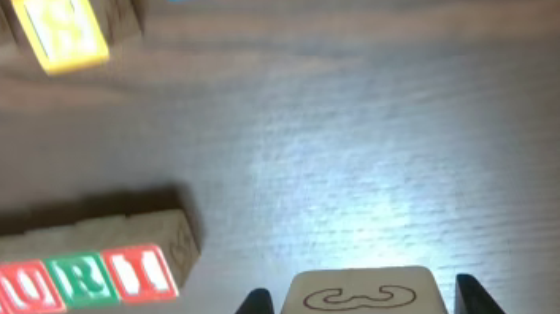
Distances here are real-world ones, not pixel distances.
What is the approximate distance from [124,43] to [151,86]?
29 mm

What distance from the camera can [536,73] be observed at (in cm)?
20.2

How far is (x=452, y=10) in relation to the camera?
19.8 cm

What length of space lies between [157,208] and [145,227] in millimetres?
14

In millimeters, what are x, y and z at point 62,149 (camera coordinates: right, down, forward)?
(-104, -4, 266)

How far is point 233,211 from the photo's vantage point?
26.2 cm

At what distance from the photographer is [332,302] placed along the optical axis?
0.092m

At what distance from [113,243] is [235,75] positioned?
0.322 ft

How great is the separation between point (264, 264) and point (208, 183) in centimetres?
5.2

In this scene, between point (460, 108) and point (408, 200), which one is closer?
point (460, 108)

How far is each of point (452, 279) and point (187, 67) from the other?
0.165 meters

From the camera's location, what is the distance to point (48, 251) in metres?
0.264

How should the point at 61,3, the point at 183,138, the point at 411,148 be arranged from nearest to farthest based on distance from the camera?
the point at 61,3, the point at 411,148, the point at 183,138

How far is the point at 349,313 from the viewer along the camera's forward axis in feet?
0.288

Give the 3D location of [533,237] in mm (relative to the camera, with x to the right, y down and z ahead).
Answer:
(121, 39, 234)

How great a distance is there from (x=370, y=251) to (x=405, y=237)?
1.9cm

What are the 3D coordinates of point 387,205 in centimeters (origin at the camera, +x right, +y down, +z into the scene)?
(5.2, 2.3, 24.3)

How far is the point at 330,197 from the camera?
0.811 feet

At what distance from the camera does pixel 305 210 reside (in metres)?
0.253

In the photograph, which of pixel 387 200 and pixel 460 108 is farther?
pixel 387 200

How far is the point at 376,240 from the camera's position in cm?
25.2

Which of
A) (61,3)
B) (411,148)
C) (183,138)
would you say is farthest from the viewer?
(183,138)

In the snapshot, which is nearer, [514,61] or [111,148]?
[514,61]
